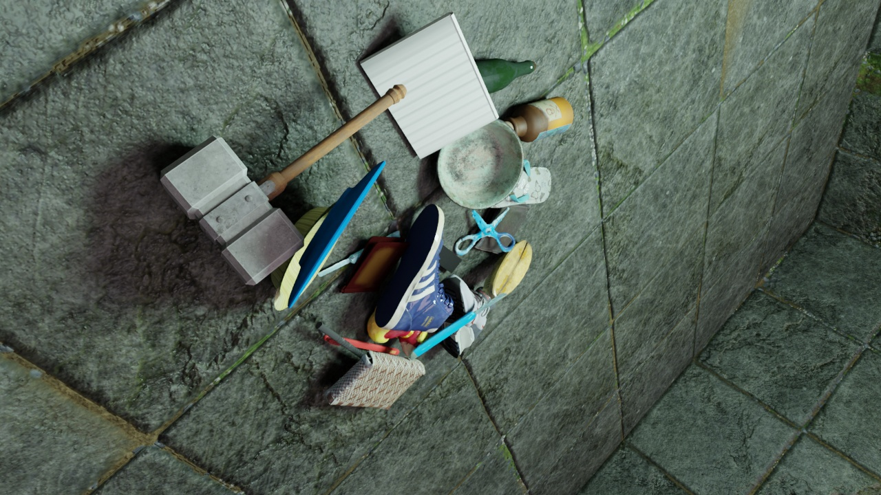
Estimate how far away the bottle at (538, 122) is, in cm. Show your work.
Edges: (513, 128), (573, 109)
Actual size across the line of sight ≈ 11.4 cm
Size in pixels = sqrt((573 - 513)^2 + (128 - 109)^2) = 63 px
Focal length ≈ 630 px
Distance = focal length * actual size / size in pixels = 630 * 11.4 / 63 = 114.0 cm
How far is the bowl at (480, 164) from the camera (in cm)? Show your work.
Edges: (441, 187), (521, 146)
Actual size across the line of sight ≈ 15.3 cm
Size in pixels = sqrt((521 - 441)^2 + (187 - 146)^2) = 90 px
Distance = focal length * actual size / size in pixels = 630 * 15.3 / 90 = 107.1 cm
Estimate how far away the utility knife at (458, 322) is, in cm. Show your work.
Edges: (410, 356), (506, 294)
Actual size across the line of sight ≈ 21.7 cm
Size in pixels = sqrt((506 - 410)^2 + (356 - 294)^2) = 114 px
Distance = focal length * actual size / size in pixels = 630 * 21.7 / 114 = 119.9 cm
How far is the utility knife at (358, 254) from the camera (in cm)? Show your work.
Edges: (320, 276), (400, 233)
Actual size across the line of sight ≈ 15.0 cm
Size in pixels = sqrt((400 - 320)^2 + (276 - 233)^2) = 91 px
Distance = focal length * actual size / size in pixels = 630 * 15.0 / 91 = 103.8 cm
